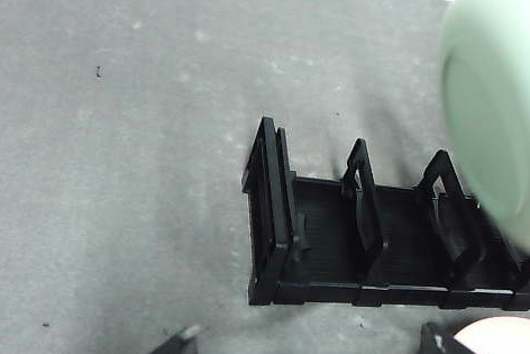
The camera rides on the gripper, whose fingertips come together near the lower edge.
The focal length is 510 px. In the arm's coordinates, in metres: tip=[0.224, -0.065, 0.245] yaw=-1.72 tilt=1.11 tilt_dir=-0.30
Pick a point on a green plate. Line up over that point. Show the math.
Green plate: at (520, 117)
Where the gripper would land: below the picture
Gap right in the picture ≈ 0.122 m
Gap up in the picture ≈ 0.160 m
Picture right, in the arm's axes = (cos(yaw), sin(yaw)) = (cos(-1.72), sin(-1.72)) = (-0.149, -0.989)
Picture up, in the arm's axes = (-sin(yaw), cos(yaw)) = (0.989, -0.149)
Move = gap right × picture right + gap up × picture up = 0.122 × (-0.149, -0.989) + 0.160 × (0.989, -0.149) = (0.140, -0.144) m
New position = tip + move = (0.224, -0.065) + (0.140, -0.144) = (0.364, -0.209) m
Length of the move = √(0.140² + (-0.144)²) = 0.201 m
Lined up already (within 0.02 m)? 0.201 ≥ 0.02, so no
